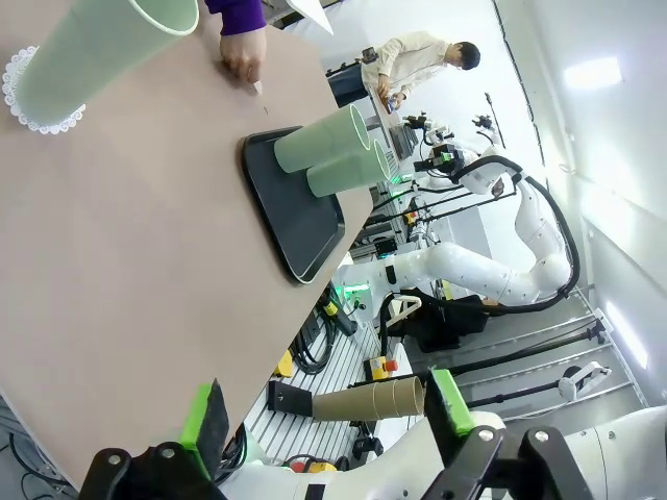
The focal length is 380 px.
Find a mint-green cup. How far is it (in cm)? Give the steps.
Position in the image: (339, 134)
Edges: (314, 122), (326, 161)
Apparent size = sqrt((326 - 314)**2 + (161 - 122)**2) = 41 px
Actual size ~ 7.1 cm
Distance = focal length * actual size / apparent size = 380 * 7.1 / 41 = 65.8 cm
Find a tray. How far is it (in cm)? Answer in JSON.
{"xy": [304, 224], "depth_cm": 70.2}
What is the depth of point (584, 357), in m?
3.089
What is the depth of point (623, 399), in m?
2.452
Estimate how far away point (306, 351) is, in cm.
84.9
